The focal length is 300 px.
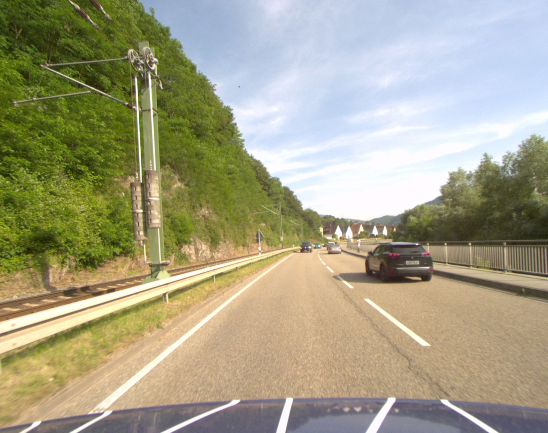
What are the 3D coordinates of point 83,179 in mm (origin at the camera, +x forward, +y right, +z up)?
(18858, -11207, 2077)

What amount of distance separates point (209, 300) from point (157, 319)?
2.89 metres

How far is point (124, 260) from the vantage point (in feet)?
62.8

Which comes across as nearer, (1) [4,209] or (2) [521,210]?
(1) [4,209]

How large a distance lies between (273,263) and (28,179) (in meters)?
16.2

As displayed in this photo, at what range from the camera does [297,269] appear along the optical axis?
19534 millimetres

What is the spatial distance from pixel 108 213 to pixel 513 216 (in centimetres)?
4477

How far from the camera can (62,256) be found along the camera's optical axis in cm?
1426

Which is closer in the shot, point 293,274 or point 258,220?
point 293,274

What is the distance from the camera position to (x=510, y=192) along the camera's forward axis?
121ft

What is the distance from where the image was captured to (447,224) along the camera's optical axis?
175ft

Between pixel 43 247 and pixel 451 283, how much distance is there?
55.4 ft

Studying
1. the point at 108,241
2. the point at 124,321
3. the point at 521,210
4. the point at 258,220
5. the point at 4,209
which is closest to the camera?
the point at 124,321

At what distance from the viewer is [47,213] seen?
14665mm

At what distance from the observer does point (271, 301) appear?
28.8 feet

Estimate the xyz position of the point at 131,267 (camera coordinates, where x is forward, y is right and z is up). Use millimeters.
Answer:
(19531, -9056, -3362)

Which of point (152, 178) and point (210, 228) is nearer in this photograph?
point (152, 178)

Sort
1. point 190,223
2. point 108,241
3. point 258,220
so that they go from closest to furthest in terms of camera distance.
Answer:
point 108,241, point 190,223, point 258,220

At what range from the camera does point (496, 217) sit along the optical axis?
33.6m

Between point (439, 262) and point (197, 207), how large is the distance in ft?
99.1

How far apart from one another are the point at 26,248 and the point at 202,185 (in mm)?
24791

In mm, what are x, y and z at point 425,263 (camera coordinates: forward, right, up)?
(9060, 4715, -1485)

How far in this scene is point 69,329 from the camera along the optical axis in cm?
398
